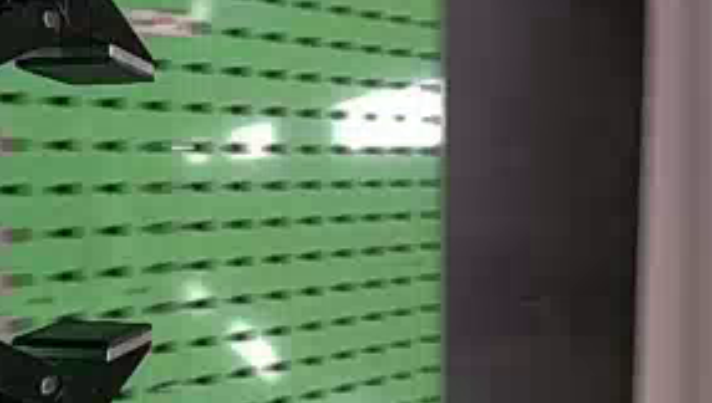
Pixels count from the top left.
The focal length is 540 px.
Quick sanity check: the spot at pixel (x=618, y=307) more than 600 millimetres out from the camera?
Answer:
yes
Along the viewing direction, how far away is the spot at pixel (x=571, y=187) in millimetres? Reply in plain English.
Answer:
The distance from the camera to the spot at pixel (x=571, y=187) is 1063 millimetres.
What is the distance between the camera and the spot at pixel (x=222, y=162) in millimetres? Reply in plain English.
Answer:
Looking through the camera, the spot at pixel (x=222, y=162) is about 694 millimetres away.
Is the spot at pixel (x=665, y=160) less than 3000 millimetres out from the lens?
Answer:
yes
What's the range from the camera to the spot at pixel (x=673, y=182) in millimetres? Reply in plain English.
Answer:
In camera coordinates, the spot at pixel (x=673, y=182) has a depth of 1292 millimetres.
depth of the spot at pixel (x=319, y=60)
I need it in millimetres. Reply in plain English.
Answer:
The distance from the camera to the spot at pixel (x=319, y=60) is 748 millimetres.
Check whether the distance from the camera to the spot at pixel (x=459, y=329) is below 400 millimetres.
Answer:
no
